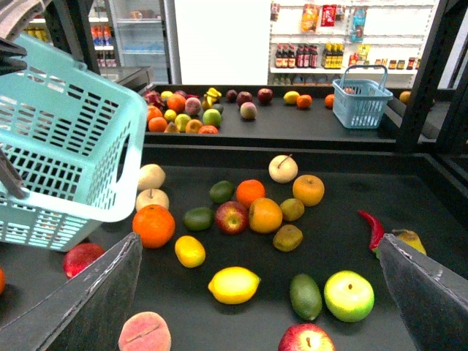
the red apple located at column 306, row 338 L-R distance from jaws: right 0.10 m
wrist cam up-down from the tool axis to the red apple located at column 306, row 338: down 0.35 m
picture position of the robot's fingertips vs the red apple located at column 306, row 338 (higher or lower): higher
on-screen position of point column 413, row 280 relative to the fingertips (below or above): below
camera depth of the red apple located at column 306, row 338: 0.43 m
